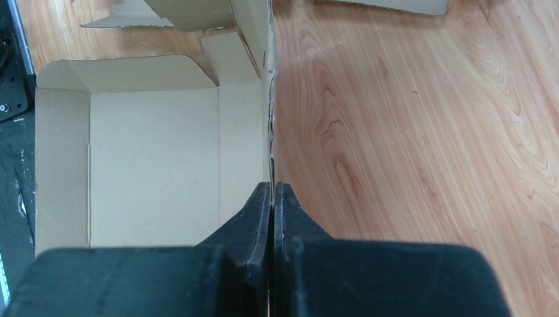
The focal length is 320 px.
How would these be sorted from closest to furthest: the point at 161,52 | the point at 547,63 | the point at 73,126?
the point at 547,63 → the point at 73,126 → the point at 161,52

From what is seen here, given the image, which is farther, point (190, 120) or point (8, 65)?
point (8, 65)

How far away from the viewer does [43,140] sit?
352 millimetres

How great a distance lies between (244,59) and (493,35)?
275 millimetres

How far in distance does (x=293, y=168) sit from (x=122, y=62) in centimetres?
22.7

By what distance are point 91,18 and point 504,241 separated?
58.0 cm

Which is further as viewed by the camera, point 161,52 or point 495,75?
point 161,52

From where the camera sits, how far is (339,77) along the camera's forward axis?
37.1 cm

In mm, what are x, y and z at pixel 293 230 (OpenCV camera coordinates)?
(4, 20, 89)

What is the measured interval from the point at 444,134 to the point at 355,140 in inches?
3.79

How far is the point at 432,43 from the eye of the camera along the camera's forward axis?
35.6 centimetres

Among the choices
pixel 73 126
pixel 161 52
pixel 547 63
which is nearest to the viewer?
pixel 547 63

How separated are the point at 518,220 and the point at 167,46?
1.496ft

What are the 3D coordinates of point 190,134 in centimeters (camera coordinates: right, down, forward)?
(-10.8, -2.9, 38.2)

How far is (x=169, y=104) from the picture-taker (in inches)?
15.15

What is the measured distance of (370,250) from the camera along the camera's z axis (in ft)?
0.11

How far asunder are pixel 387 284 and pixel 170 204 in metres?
0.38

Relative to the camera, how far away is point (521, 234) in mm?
336

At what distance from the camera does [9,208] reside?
42.9 cm

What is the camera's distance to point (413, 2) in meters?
0.34

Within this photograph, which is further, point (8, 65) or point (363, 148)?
point (8, 65)

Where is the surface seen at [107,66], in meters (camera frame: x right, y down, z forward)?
(-0.195, -0.104, 0.350)

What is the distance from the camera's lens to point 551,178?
333 millimetres
